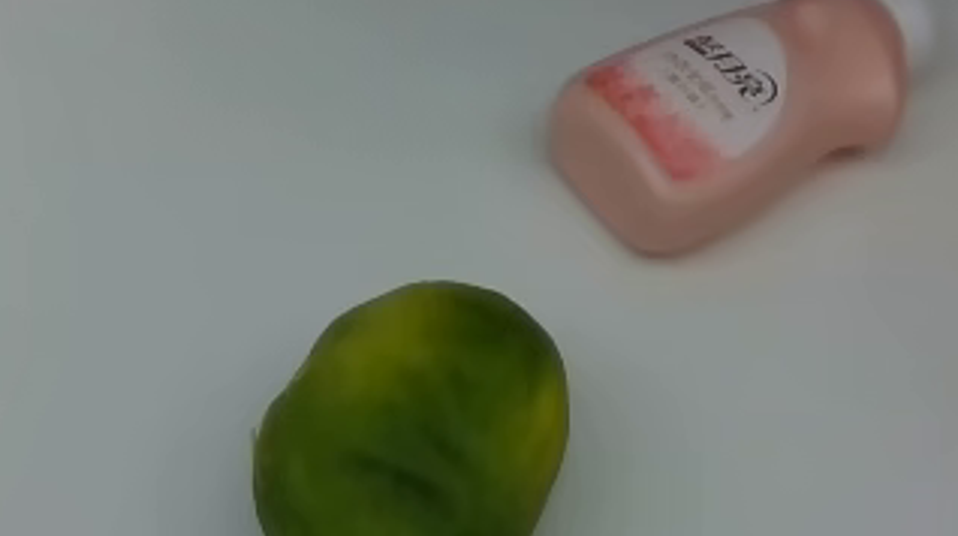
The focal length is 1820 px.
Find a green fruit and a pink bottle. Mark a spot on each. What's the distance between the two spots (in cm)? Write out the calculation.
Green fruit: at (411, 444), depth ≈ 35.7 cm
Pink bottle: at (700, 124), depth ≈ 43.3 cm
Gap across the image ≈ 10.0 cm
Depth gap = 43.3 − 35.7 = 7.6 cm
Straight-line distance = √(gap across the image² + depth gap²) = √(10.0² + 7.6²) = 12.6 cm
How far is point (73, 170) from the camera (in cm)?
46.0
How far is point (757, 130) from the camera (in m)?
0.436
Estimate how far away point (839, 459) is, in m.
0.418
